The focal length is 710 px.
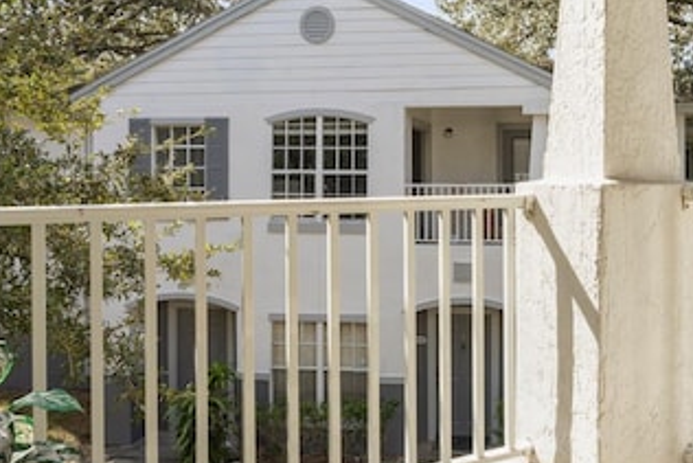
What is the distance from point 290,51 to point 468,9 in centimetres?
269

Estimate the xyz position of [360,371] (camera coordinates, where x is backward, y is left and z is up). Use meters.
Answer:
(-8.25, -0.21, -1.54)

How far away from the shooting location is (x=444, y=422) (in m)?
2.39

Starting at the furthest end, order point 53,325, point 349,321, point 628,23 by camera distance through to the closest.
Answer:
1. point 349,321
2. point 53,325
3. point 628,23

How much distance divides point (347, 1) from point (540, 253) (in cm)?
646

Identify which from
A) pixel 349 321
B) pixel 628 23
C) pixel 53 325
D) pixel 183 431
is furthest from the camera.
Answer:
pixel 349 321

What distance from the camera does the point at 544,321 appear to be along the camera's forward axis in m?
2.29

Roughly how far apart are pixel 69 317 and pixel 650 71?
14.2 feet

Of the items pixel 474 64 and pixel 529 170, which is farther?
pixel 529 170

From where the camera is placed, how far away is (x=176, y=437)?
7.82 m

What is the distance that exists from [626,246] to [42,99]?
403 centimetres

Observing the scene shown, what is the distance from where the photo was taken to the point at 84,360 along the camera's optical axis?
215 inches

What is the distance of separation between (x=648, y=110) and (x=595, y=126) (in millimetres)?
183

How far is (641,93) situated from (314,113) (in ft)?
21.7

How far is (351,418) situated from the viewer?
794 cm

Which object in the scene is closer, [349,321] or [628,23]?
[628,23]

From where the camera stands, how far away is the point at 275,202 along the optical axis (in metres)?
2.07

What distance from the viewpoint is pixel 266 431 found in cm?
808

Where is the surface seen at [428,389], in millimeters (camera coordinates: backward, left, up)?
(-8369, -987, -1796)

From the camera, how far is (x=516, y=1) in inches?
329

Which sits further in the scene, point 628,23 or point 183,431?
point 183,431

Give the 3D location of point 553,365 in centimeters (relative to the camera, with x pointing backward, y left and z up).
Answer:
(-226, -67, -43)

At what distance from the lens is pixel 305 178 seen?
8.70 m
